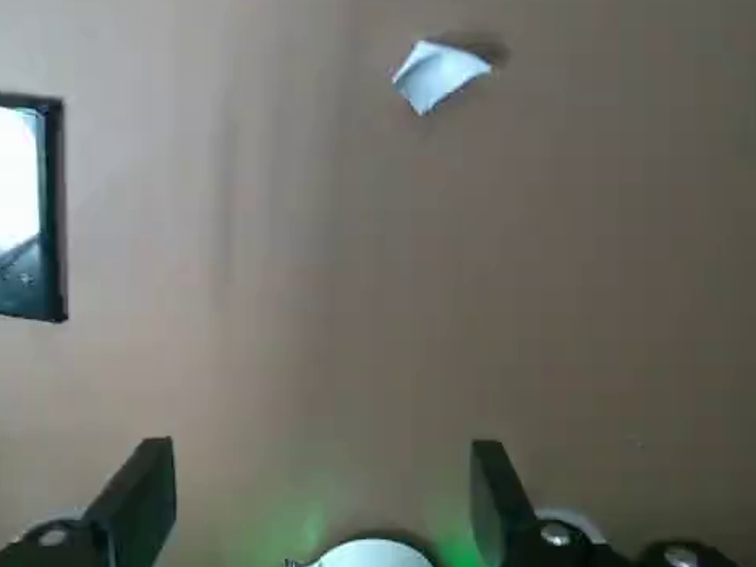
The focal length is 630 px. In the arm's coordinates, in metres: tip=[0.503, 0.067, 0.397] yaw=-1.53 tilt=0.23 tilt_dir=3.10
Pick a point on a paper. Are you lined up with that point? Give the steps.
Paper: pixel (436, 68)
Where the gripper would land: (360, 144)
Gap right in the image ~ 0.061 m
Gap up in the image ~ 0.062 m
Image right, in the arm's axes = (cos(yaw), sin(yaw)) = (cos(-1.53), sin(-1.53)) = (0.041, -0.999)
Image up, in the arm's axes = (-sin(yaw), cos(yaw)) = (0.999, 0.041)
Move = gap right * image right + gap up * image up = 0.061 * (0.041, -0.999) + 0.062 * (0.999, 0.041) = (0.064, -0.058) m
Target = tip + move = (0.503, 0.067) + (0.064, -0.058) = (0.567, 0.009) m
Distance to move = sqrt(0.064**2 + (-0.058)**2) = 0.086 m
Lined up (within 0.02 m)? 0.086 >= 0.02, so no
